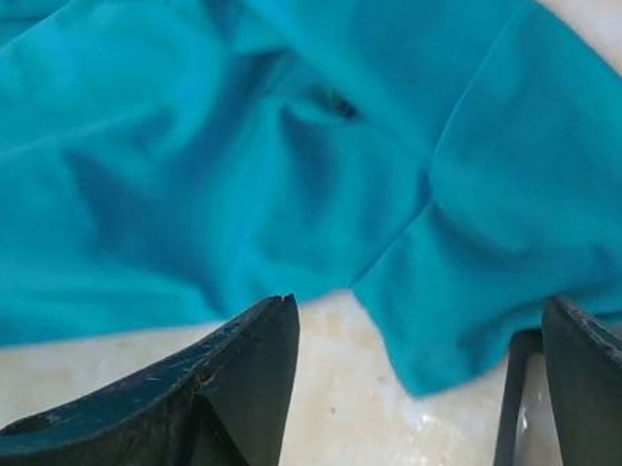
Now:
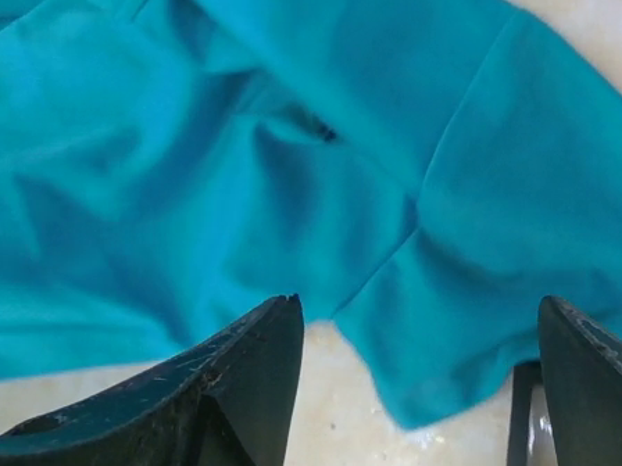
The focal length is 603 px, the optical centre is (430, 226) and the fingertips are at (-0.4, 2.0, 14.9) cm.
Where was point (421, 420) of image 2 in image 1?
[428, 387]
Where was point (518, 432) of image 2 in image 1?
[512, 393]
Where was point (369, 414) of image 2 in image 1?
[368, 397]
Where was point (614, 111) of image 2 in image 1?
[616, 94]
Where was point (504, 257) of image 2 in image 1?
[511, 231]
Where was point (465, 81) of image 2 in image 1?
[476, 62]
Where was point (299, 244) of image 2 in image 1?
[320, 219]
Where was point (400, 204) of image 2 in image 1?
[414, 178]
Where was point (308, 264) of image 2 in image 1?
[329, 237]
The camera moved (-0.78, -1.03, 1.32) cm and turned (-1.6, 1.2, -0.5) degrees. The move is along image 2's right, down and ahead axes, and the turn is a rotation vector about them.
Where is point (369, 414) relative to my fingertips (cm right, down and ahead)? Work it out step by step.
Same point in image 1: (368, 397)
Lens distortion: small
Without the rotation = (368, 397) rotated by (1.6, -1.2, 0.5) degrees = (354, 379)
Disparity in y = 379 - 414 = -35 px
Pixels from centre = 379 - 226 = 153 px
Depth = (focal length * move down - pixels from centre * move ahead) / disparity = (603 * (-1.03) - 153 * 1.32) / (-35) = (-621.09 - 201.96) / (-35) = -823.05 / (-35) = 23.5 cm
Right of the camera = (x - centre x) * depth / focal length = (369 - 430) * 23.5 / 603 = -2.4 cm
Down from the camera = (y - centre y) * depth / focal length = (414 - 226) * 23.5 / 603 = 7.3 cm
Offset = (right, down, depth) - fingertips = (-2.4, 7.3, 23.5) - (-0.4, 2.0, 14.9) = (-2.0, 5.3, 8.6) cm
Between the fingers? no
